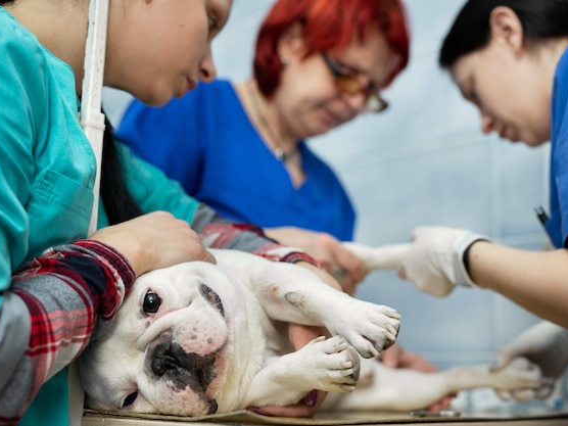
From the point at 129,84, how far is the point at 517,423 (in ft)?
2.31

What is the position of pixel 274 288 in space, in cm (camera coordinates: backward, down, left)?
(-86, 10, 1)

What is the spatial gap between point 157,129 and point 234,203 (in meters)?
0.24

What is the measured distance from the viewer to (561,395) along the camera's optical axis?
1.50 m

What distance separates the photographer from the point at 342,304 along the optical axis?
0.75m

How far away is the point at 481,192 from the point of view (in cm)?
183

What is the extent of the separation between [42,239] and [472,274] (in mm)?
699

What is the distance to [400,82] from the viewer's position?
2.05 metres

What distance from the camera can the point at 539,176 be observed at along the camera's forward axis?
1.72 m

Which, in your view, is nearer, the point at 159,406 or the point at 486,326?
the point at 159,406

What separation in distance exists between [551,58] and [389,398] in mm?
635

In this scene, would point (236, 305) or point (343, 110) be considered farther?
point (343, 110)

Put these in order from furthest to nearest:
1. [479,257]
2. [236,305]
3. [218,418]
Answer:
[479,257] → [236,305] → [218,418]

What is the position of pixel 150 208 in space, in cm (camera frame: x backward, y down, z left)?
(-113, -1, 22)

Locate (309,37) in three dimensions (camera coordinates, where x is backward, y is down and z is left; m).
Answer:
(-1.66, -0.43, -0.06)

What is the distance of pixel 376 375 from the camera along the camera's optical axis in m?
1.19

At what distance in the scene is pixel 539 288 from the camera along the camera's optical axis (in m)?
0.95

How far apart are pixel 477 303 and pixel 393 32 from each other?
737 mm

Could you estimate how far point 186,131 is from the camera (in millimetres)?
1562

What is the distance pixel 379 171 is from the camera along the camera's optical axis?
2.10 metres

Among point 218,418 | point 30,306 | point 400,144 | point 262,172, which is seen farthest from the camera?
point 400,144

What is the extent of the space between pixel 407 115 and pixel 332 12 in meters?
0.51

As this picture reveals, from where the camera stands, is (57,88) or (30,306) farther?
(57,88)
